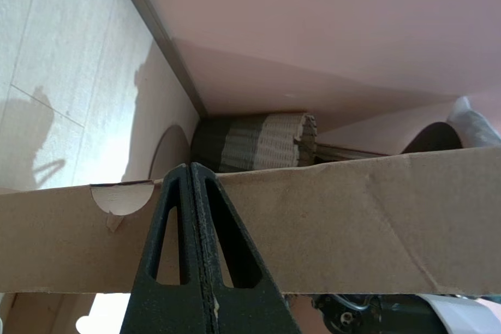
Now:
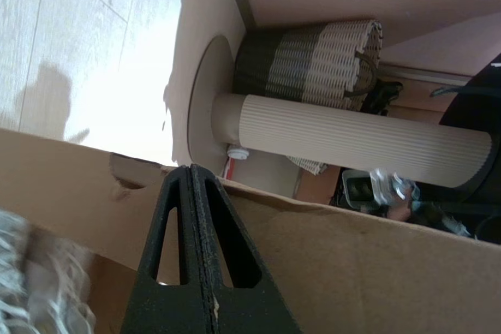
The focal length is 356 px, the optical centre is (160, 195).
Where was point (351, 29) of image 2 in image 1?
[288, 120]
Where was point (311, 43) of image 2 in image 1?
[256, 131]
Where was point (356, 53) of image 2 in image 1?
[295, 141]
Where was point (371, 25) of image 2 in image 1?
[305, 117]
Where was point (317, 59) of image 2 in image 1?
[263, 145]
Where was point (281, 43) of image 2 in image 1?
[230, 131]
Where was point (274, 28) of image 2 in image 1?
[223, 116]
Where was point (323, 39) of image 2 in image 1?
[266, 128]
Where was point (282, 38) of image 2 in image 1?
[231, 126]
